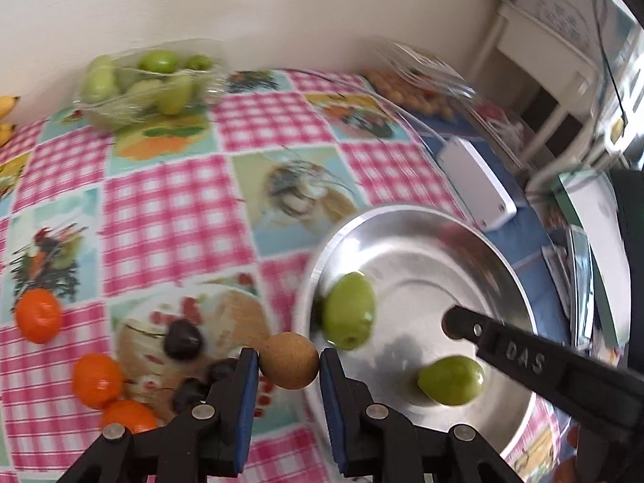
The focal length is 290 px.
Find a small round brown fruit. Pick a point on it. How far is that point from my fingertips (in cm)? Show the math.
Where the fingertips would meet: at (285, 358), depth ≈ 13.1 cm
Small round brown fruit: at (288, 355), depth ≈ 11.7 cm
Forward = object depth − fingertip depth = 11.7 − 13.1 = -1.4 cm
Right of the fingertips ≈ 0.1 cm
Down from the fingertips ≈ -0.5 cm
Distance = √(forward² + right² + down²) = √((-1.4)² + 0.1² + (-0.5)²) = 1.5 cm
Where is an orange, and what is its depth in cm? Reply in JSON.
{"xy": [38, 310], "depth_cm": 15.2}
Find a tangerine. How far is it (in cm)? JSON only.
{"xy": [132, 413], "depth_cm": 14.3}
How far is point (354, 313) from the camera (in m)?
0.186
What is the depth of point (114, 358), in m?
0.180
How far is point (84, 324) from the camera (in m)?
0.185
